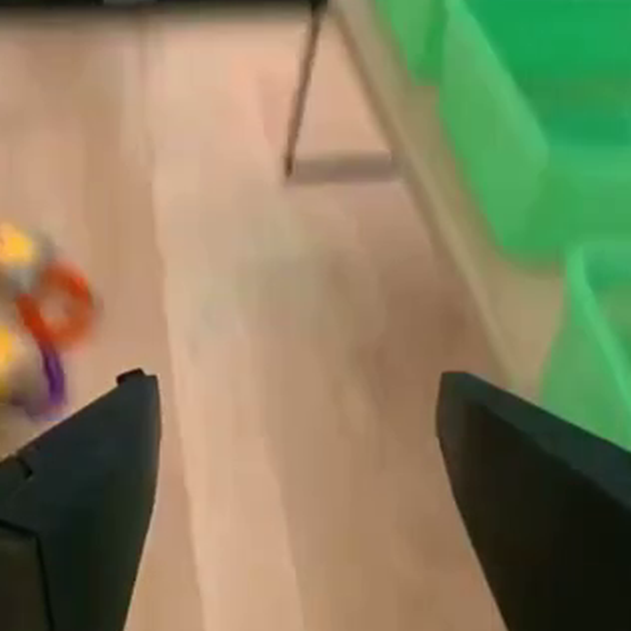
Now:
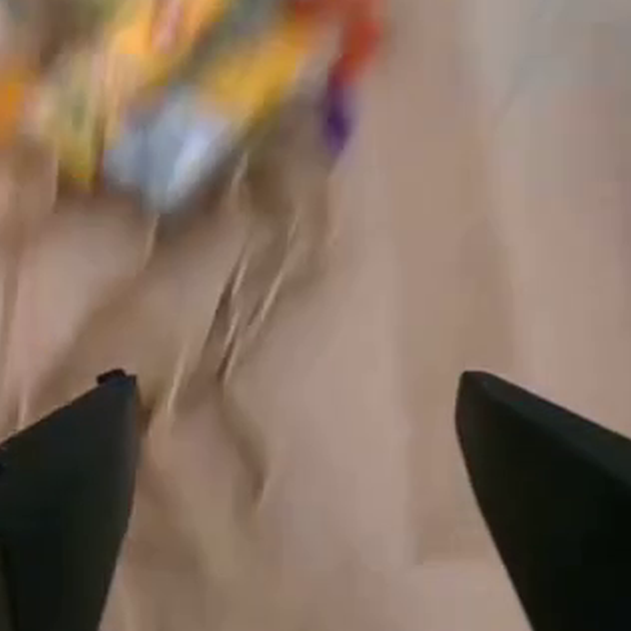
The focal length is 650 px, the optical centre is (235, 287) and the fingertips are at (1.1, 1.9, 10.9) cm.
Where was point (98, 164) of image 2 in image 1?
out of view
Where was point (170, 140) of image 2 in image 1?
out of view
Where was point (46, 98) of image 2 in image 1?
out of view
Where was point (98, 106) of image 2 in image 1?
out of view
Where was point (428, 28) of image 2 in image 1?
[127, 304]
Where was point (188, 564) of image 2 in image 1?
out of view
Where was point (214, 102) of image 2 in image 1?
out of view
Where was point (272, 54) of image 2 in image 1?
out of view
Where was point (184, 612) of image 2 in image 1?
out of view
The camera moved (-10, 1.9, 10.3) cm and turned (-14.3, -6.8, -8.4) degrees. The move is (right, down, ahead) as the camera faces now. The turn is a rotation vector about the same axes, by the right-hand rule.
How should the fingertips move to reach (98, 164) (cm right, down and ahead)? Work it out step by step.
Same point in image 1: out of view, so can't triangulate
Estimated depth ≈ 22.8 cm
Right of the camera = (x − centre x) × depth / focal length = (98 − 235) × 22.8 / 650 = -4.8 cm
Down from the camera = (y − centre y) × depth / focal length = (164 − 287) × 22.8 / 650 = -4.3 cm
Offset = (right, down, depth) − fingertips = (-4.8, -4.3, 22.8) − (1.1, 1.9, 10.9) = (-5.9, -6.2, 11.9) cm
Between the fingers? no
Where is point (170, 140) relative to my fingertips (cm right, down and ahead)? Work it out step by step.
Same point in image 1: out of view, so can't triangulate
Estimated depth ≈ 22.1 cm
Right of the camera = (x − centre x) × depth / focal length = (170 − 235) × 22.1 / 650 = -2.2 cm
Down from the camera = (y − centre y) × depth / focal length = (140 − 287) × 22.1 / 650 = -5.0 cm
Offset = (right, down, depth) − fingertips = (-2.2, -5.0, 22.1) − (1.1, 1.9, 10.9) = (-3.3, -6.9, 11.2) cm
Between the fingers? no
